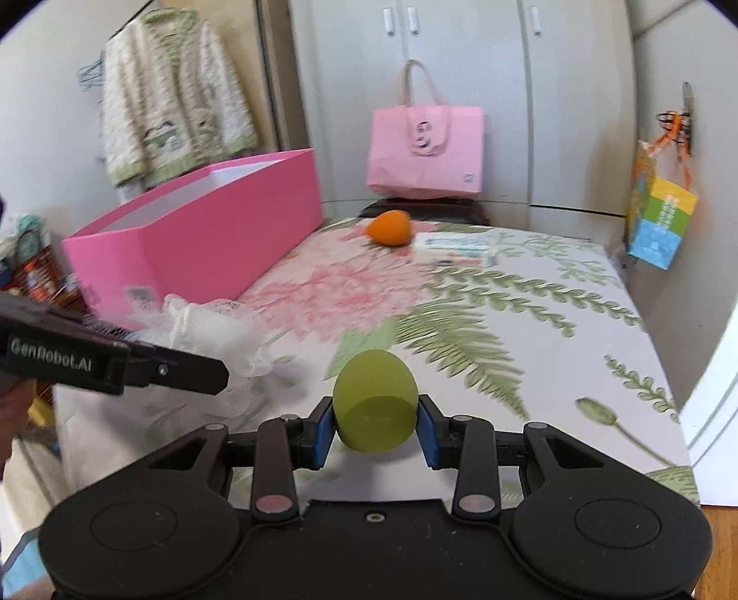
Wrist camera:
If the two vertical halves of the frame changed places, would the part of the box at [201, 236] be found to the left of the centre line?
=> no
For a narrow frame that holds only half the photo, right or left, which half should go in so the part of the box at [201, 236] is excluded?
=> right
